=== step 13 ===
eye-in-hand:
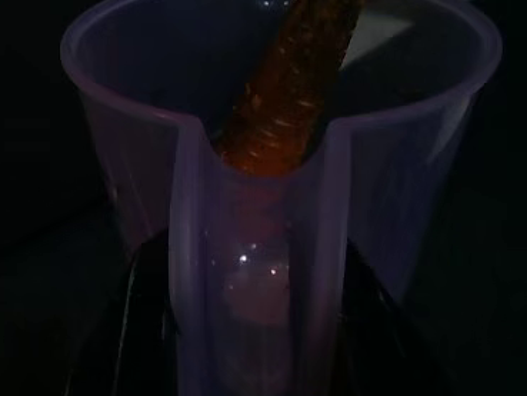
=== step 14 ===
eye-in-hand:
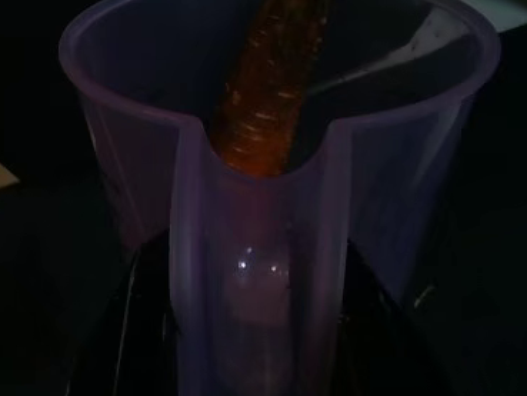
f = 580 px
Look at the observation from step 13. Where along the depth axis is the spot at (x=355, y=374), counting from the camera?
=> ~2.8 inches
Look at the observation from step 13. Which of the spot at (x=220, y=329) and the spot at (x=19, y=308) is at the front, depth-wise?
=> the spot at (x=220, y=329)
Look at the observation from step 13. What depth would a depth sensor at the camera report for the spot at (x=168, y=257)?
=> ~3.3 inches
